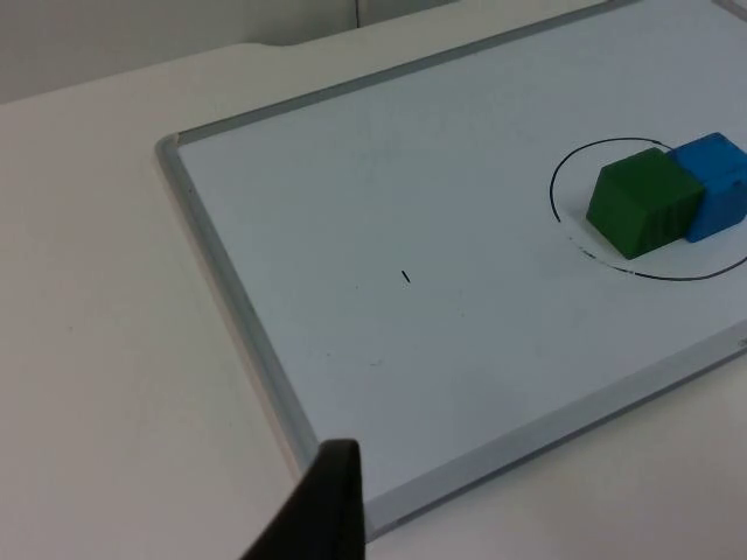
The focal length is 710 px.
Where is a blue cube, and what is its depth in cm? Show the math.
Position in the image: (712, 158)
Edges: (704, 137), (722, 229)
Span in pixels = √((722 - 704)² + (229 - 137)²) = 94 px
True span ≈ 6.7 cm
Depth = focal length × true span / span in pixels = 710 × 6.7 / 94 = 50.6 cm
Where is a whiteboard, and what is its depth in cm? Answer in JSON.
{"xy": [434, 321], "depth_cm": 48.2}
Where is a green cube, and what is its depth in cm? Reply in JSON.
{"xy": [644, 204], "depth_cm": 47.7}
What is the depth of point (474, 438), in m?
0.425
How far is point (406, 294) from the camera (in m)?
0.498
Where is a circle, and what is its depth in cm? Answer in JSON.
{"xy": [681, 261], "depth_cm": 50.9}
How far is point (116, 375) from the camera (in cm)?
46.5
